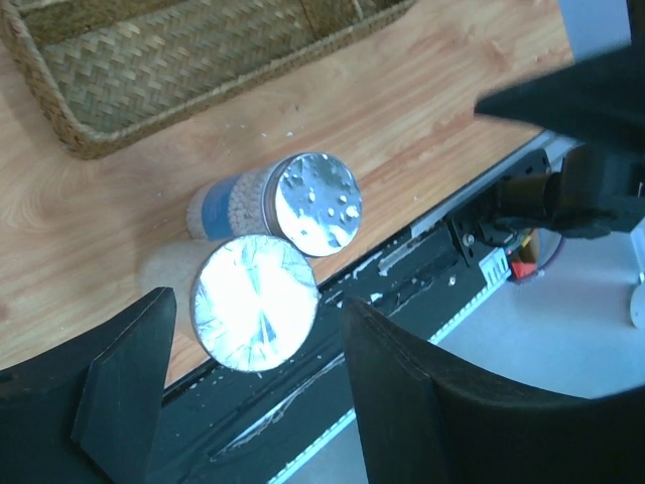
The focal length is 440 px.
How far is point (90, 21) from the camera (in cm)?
30.3
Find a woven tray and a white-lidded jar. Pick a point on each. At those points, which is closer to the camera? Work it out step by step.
Woven tray: pixel (129, 63), depth: about 33.2 cm
White-lidded jar: pixel (239, 279), depth: about 20.7 cm
Compare the depths: 20.7 < 33.2
Closer to the camera: white-lidded jar
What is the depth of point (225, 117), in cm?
37.0
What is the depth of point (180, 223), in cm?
35.3
